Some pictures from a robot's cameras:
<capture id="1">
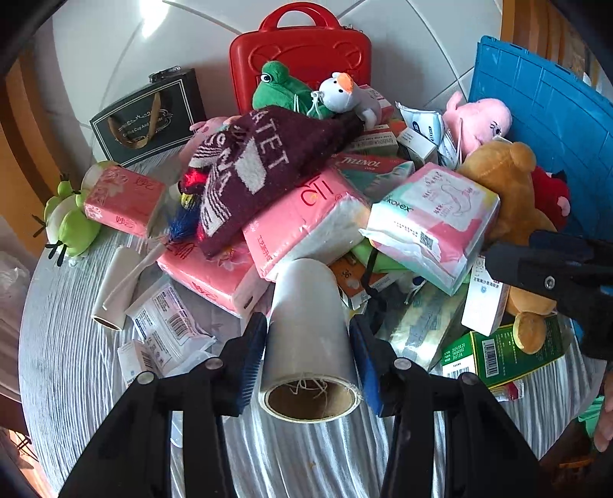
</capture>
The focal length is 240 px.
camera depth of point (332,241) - 6.4 in.
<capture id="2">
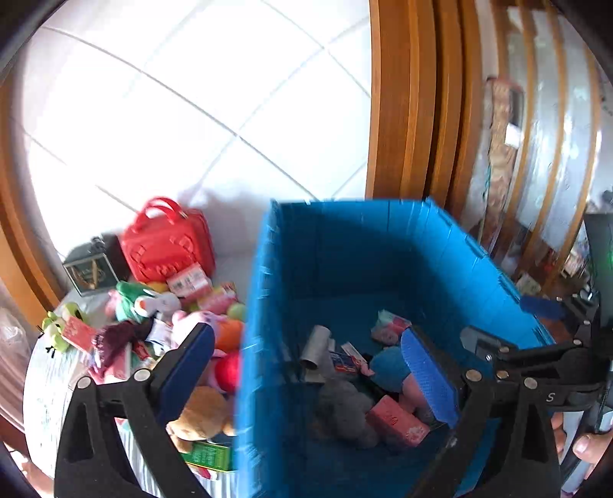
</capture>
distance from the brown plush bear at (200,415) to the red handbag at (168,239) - 20.1 in.
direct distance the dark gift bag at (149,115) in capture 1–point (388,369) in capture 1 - 24.1 in.
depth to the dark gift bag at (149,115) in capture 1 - 14.6 in.
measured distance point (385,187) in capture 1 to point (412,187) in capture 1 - 1.9 in.
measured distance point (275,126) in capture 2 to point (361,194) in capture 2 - 17.7 in.
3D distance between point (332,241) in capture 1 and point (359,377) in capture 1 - 3.8 in.
